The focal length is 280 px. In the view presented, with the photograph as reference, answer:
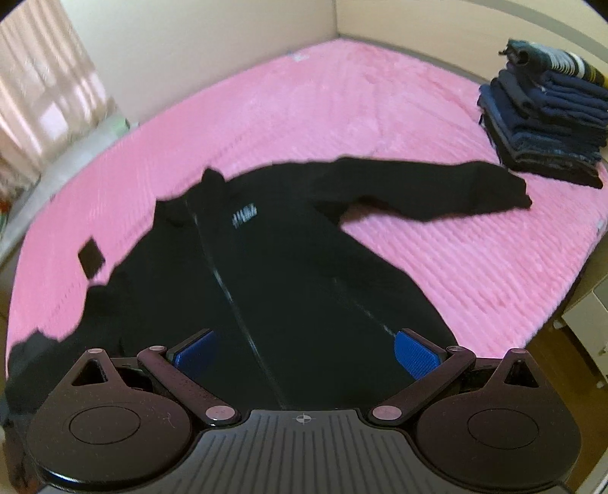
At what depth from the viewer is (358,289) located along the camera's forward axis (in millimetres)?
428

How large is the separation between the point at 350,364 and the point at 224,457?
36.0 cm

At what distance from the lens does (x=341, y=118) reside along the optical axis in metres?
0.711

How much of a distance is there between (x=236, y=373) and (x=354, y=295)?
217 millimetres

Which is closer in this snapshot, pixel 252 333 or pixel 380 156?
pixel 252 333

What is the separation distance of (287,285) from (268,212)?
6.17 inches

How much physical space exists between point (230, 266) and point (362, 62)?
964 mm

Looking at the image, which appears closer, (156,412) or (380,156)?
(156,412)

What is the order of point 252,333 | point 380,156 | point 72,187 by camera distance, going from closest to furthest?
point 252,333, point 380,156, point 72,187

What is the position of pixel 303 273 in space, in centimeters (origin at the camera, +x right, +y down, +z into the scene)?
(-0.5, 1.5, 45.9)

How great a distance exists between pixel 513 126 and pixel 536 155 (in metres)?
0.089

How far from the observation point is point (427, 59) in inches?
34.48

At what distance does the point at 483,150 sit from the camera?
564 millimetres

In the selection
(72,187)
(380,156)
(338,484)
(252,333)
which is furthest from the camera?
(72,187)

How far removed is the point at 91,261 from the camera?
2.137ft

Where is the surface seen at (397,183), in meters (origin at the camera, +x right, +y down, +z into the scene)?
(0.175, -0.154, 0.513)

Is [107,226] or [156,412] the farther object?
[107,226]

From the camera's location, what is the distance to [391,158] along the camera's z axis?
0.599 m

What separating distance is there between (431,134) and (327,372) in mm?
611

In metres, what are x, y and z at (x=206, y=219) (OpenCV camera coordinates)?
(-0.210, -0.093, 0.565)

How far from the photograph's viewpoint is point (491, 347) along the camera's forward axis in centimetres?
35.8

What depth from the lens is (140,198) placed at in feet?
2.388

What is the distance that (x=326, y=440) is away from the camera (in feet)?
0.165
